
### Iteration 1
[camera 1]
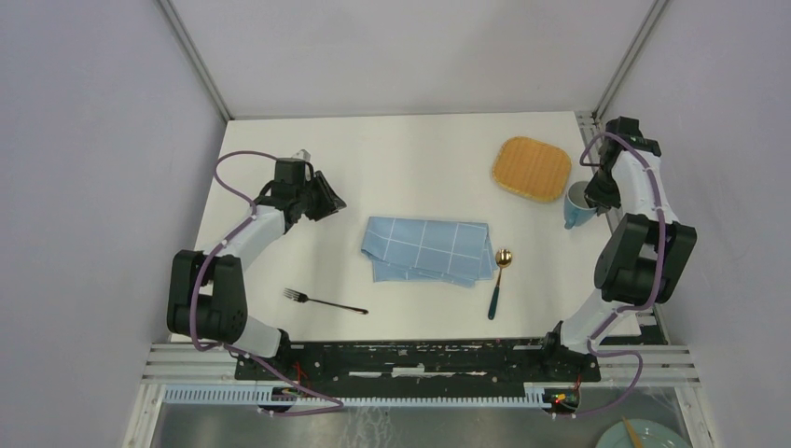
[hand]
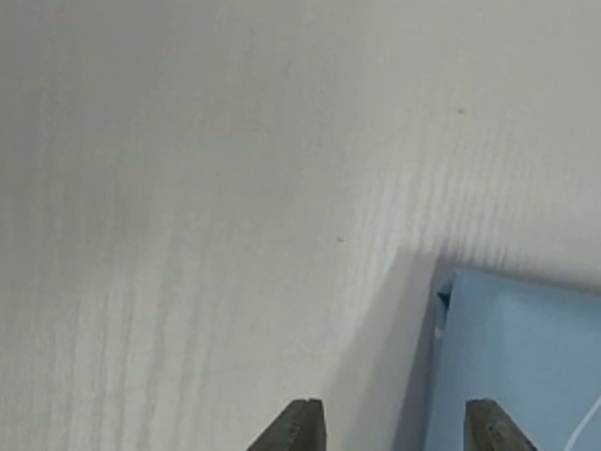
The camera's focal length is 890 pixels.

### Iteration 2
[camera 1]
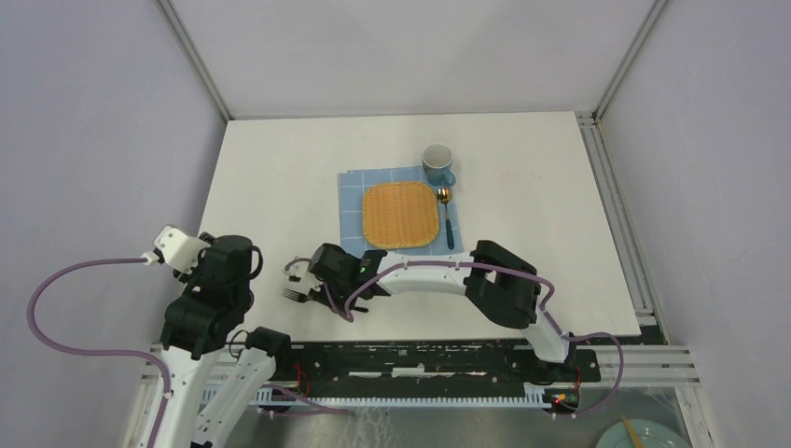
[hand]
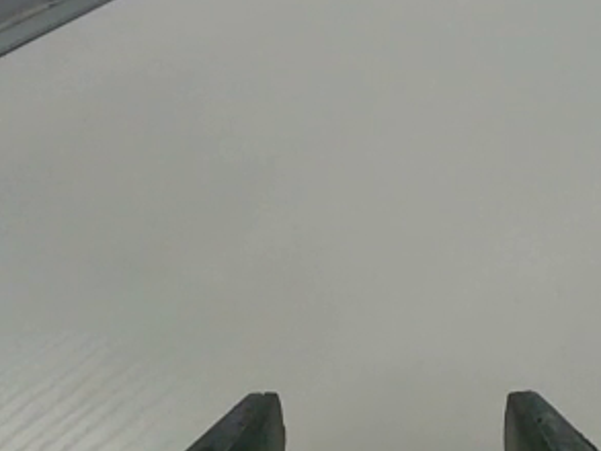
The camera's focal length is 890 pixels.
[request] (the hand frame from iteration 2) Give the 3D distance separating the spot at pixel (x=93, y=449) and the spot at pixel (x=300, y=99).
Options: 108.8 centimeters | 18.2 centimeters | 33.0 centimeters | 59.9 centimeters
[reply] 18.2 centimeters
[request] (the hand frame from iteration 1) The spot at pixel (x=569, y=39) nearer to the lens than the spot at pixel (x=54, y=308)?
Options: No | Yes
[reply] No
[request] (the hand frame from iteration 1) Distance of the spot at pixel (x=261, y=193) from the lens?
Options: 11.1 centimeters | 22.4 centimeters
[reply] 22.4 centimeters
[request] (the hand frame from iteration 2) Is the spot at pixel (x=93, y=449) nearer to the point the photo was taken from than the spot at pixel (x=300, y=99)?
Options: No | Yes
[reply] Yes
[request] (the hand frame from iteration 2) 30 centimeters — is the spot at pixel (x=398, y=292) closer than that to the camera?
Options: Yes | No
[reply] No
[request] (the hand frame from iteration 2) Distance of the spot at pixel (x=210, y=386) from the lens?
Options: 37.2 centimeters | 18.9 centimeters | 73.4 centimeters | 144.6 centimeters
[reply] 37.2 centimeters
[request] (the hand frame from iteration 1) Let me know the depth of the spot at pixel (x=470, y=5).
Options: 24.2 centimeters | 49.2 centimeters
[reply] 24.2 centimeters
